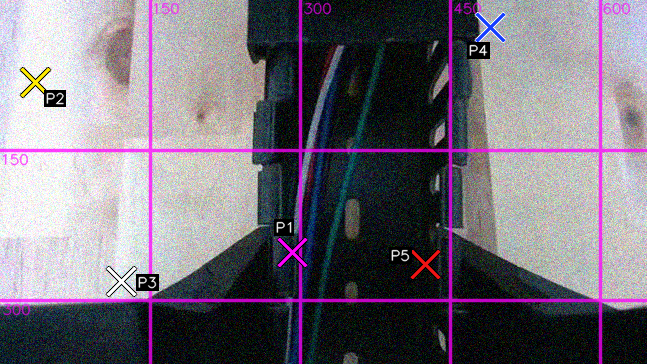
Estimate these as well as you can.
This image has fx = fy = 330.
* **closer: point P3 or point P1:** point P1
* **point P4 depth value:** 0.115 m
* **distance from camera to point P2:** 0.115 m
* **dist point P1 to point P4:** 0.104 m
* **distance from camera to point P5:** 0.099 m
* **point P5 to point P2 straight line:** 0.147 m
